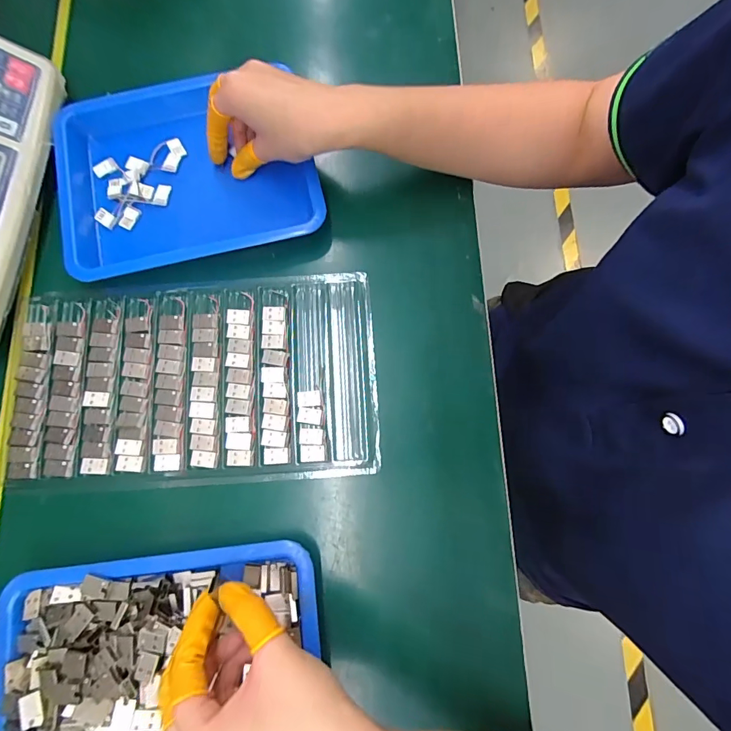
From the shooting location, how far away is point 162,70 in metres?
0.546

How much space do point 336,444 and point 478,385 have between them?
12.3 cm

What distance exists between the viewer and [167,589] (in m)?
0.294

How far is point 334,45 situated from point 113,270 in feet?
0.966

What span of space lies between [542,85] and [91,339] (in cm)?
41.0

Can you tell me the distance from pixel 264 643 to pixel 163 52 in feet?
2.145

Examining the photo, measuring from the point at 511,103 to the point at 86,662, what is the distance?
49.0 cm

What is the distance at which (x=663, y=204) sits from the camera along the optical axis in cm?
23.9

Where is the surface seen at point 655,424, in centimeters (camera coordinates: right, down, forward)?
(14.2, 2.9, 20.7)

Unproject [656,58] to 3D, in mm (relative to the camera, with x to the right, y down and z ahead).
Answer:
(178, -188, 259)

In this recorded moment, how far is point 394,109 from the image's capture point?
1.010 ft

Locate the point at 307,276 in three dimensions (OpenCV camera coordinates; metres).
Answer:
(-0.050, -0.077, 0.363)

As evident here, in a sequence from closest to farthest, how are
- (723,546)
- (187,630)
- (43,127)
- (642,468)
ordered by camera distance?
(723,546)
(642,468)
(187,630)
(43,127)

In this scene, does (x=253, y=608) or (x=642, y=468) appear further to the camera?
(x=253, y=608)

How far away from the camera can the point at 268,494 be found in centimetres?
33.0

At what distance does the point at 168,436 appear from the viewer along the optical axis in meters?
0.331

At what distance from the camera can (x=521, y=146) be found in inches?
13.26

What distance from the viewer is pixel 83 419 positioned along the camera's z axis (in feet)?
1.098

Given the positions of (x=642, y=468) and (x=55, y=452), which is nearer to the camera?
(x=642, y=468)

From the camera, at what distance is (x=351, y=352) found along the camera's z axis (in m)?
0.352

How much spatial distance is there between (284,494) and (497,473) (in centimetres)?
16.6

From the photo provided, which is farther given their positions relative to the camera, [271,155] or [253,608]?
[271,155]

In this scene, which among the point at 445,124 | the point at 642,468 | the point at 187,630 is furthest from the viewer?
the point at 445,124
